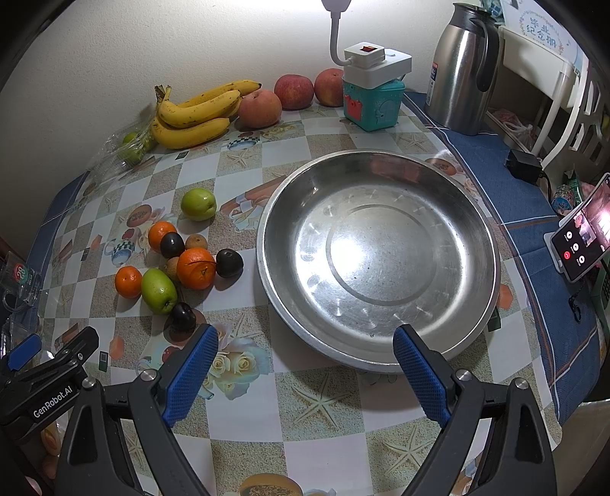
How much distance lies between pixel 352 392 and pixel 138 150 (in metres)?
0.52

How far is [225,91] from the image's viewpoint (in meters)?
0.33

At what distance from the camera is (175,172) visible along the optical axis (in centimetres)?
31.8

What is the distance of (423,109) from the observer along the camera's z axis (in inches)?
14.34

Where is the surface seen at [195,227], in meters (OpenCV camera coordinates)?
(-0.132, -0.042, 0.263)

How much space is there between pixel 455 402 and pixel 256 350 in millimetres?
167

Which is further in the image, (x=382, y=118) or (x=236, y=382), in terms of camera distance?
(x=382, y=118)

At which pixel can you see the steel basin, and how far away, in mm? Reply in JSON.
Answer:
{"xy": [381, 355], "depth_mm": 166}

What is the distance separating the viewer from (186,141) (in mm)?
336

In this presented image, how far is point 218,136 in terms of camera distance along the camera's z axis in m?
0.36

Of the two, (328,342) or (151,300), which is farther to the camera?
(151,300)

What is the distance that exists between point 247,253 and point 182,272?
71 millimetres

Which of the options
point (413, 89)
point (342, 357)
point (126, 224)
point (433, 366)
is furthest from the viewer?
point (413, 89)

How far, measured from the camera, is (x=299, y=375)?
0.18m

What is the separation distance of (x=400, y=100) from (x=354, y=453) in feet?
1.47

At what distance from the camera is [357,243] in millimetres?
232

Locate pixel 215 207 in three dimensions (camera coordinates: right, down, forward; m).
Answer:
(-0.103, -0.065, 0.256)

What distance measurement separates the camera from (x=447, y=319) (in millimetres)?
182
